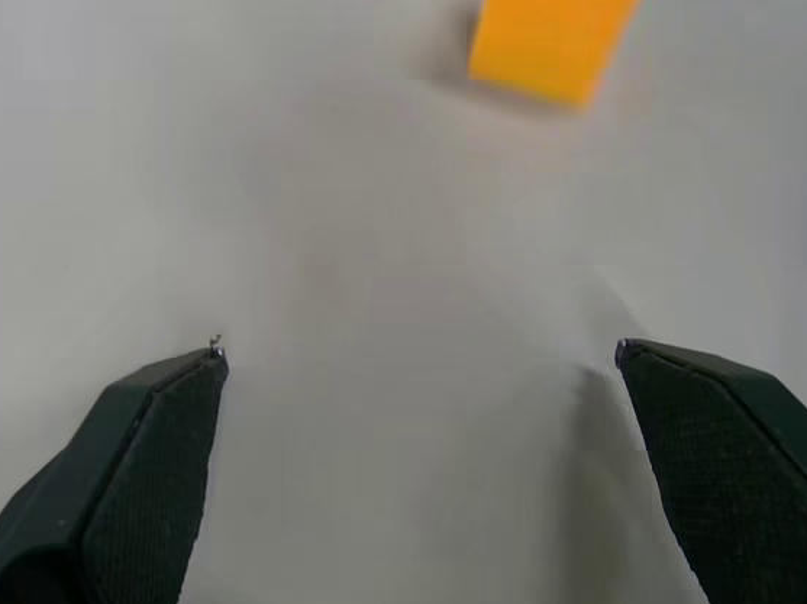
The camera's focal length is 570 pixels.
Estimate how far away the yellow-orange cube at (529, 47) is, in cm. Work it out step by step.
Physical span: about 3.2 cm
Opposite edges: (470, 47), (615, 47)
Apparent span = 615 - 470 = 145 px
Depth = focal length * physical span / apparent span = 570 * 3.2 / 145 = 12.6 cm
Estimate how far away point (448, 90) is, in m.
0.14
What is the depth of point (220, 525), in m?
0.09
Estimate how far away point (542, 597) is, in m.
0.09
